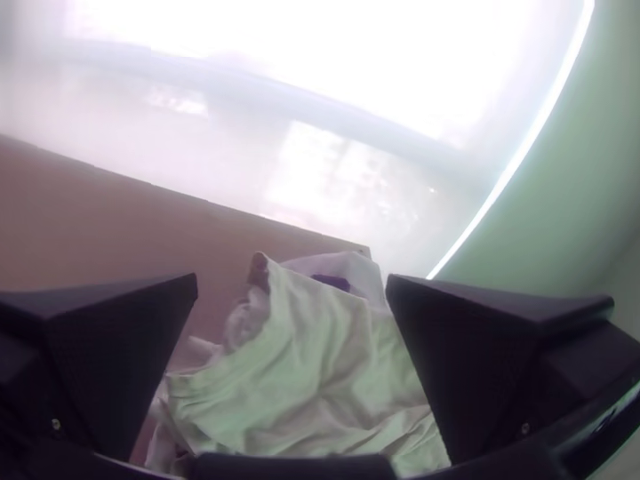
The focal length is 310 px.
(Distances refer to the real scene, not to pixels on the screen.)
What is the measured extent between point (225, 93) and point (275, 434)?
0.565 meters

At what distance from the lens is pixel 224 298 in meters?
0.410

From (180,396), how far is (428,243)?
74.1cm

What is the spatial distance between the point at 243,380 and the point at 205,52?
0.548 m

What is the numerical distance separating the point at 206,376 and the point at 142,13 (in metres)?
0.625

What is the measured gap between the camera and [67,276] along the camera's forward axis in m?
0.313

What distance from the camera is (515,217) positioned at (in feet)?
2.408

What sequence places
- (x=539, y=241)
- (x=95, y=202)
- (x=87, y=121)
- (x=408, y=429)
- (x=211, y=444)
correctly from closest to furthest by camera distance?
1. (x=211, y=444)
2. (x=408, y=429)
3. (x=95, y=202)
4. (x=87, y=121)
5. (x=539, y=241)

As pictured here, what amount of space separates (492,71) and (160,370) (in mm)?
690

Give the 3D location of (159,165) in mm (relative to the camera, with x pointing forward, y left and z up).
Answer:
(624, 371, 166)

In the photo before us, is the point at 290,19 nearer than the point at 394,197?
Yes

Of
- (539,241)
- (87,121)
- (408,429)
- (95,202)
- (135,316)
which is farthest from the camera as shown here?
(539,241)

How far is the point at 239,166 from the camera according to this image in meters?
0.637

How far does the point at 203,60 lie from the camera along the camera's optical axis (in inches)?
18.77

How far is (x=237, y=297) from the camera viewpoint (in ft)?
1.375

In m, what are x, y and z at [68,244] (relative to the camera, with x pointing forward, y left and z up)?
(0.344, 0.373, -0.019)

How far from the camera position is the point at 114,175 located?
477 millimetres

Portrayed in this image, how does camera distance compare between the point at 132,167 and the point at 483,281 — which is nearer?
the point at 132,167

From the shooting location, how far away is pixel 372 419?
22.8cm

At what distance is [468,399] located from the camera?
0.214 ft

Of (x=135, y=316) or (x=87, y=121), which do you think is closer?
(x=135, y=316)

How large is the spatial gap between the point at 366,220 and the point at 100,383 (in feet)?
2.354

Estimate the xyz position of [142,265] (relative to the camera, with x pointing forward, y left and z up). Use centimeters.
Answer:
(38.6, 25.3, -4.3)
